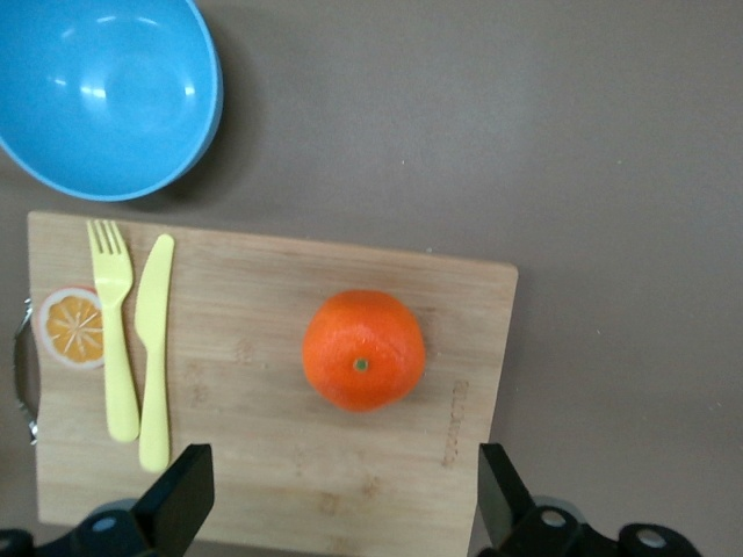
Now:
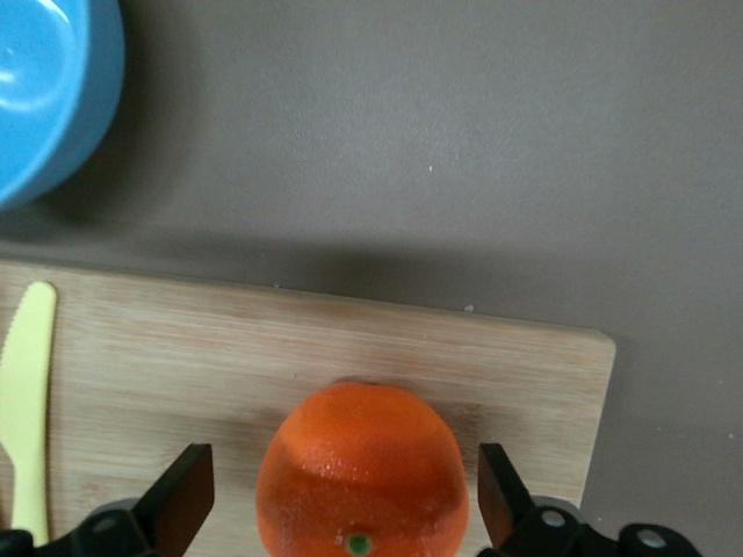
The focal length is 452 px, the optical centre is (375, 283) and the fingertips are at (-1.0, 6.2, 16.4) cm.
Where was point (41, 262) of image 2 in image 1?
[164, 223]
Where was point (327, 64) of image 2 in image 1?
[338, 98]
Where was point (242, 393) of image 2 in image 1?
[287, 303]
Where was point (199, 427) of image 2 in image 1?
[260, 325]
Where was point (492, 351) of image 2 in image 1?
[442, 274]
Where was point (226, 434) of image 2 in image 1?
[277, 330]
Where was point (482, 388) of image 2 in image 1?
[436, 297]
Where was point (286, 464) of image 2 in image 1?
[319, 329]
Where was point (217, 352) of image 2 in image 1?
[272, 277]
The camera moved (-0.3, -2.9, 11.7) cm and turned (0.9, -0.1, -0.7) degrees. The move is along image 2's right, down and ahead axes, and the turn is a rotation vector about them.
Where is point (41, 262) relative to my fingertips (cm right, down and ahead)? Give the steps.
Same point in image 1: (164, 223)
Lens distortion: small
Corrected for the turn = (164, 223) rotated by (-0.9, 0.1, 0.7) degrees = (166, 228)
Disparity in x = 166 - 41 = 125 px
Pixels from centre = 166 - 375 = -209 px
Depth = (focal length * move right - pixels from centre * move ahead) / disparity = (452 * (-0.3) - (-209) * 11.7) / 125 = (-135.6 - (-2445.3)) / 125 = 2309.7 / 125 = 18.5 cm
Right of the camera ≈ -13.9 cm
Down from the camera ≈ -0.9 cm
Offset = (right, down, depth) - fingertips = (-13.9, -0.9, 18.5) - (-1.0, 6.2, 16.4) = (-12.9, -7.1, 2.1) cm
If I closed now, would that point be between the fingertips? no
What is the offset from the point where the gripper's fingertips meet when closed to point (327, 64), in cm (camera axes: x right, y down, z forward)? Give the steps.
Same point in image 1: (338, 98)
Lens distortion: small
Corrected for the turn = (338, 98) rotated by (-0.9, 0.1, 0.7) degrees = (341, 106)
Disparity in y = 106 - 64 = 42 px
Pixels from centre = 106 - 283 = -177 px
Depth = (focal length * move down - pixels from centre * move ahead) / disparity = (452 * (-2.9) - (-177) * 11.7) / 42 = (-1310.8 - (-2070.9)) / 42 = 760.1 / 42 = 18.1 cm
Right of the camera = (x - centre x) * depth / focal length = (327 - 375) * 18.1 / 452 = -1.9 cm
Down from the camera = (y - centre y) * depth / focal length = (64 - 283) * 18.1 / 452 = -8.8 cm
Offset = (right, down, depth) - fingertips = (-1.9, -8.8, 18.1) - (-1.0, 6.2, 16.4) = (-0.9, -15.0, 1.7) cm
If I closed now, would that point be between the fingertips? no
